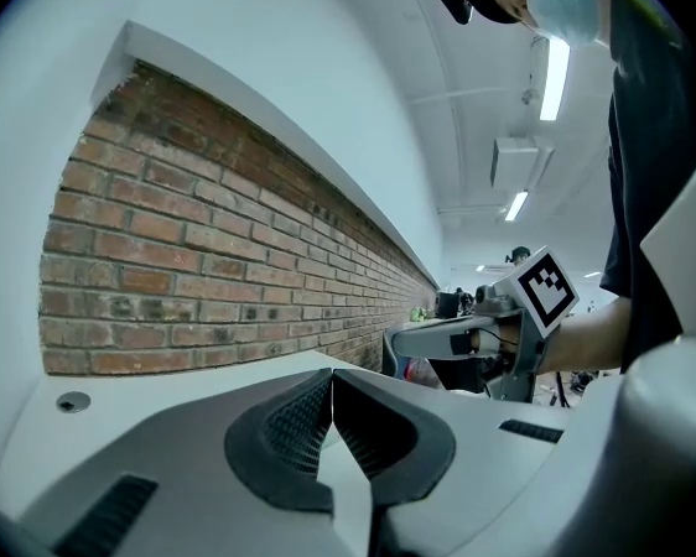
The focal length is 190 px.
Input: depth check: the spot at pixel 248,182 vs the spot at pixel 308,204, which is farther
Output: spot at pixel 308,204
Input: Length of the straight line joining the spot at pixel 178,171 and the spot at pixel 472,217, in mm? Just the number.
Output: 5176
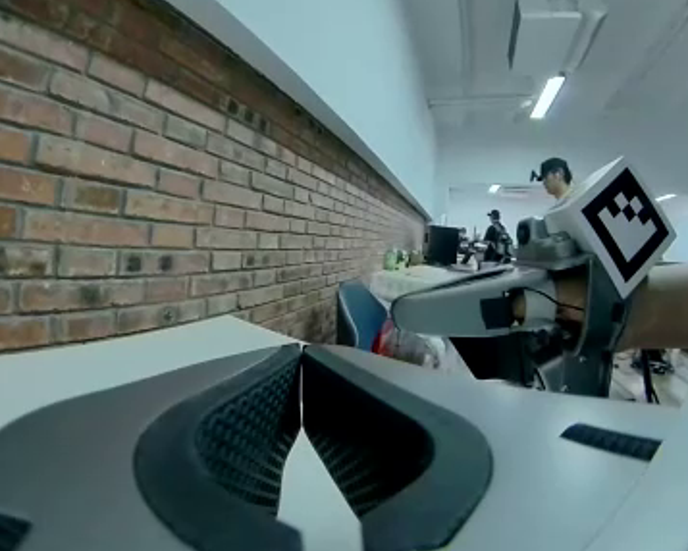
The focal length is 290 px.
Input: depth check: the spot at pixel 293,236 vs the spot at pixel 372,334, which is farther
Output: spot at pixel 372,334
Input: Length of the straight line joining the spot at pixel 372,334 and the spot at pixel 293,236, in mm? Just the number.
Output: 585
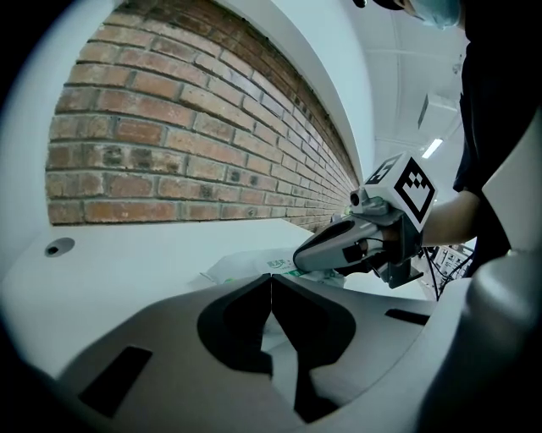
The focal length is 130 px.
Input: depth check: the spot at pixel 237,213 vs the spot at pixel 177,162, which is farther
Output: spot at pixel 237,213
Input: Length of the straight line joining the spot at pixel 169,246 and the spot at pixel 177,162, in mm? Just the number.
Output: 199
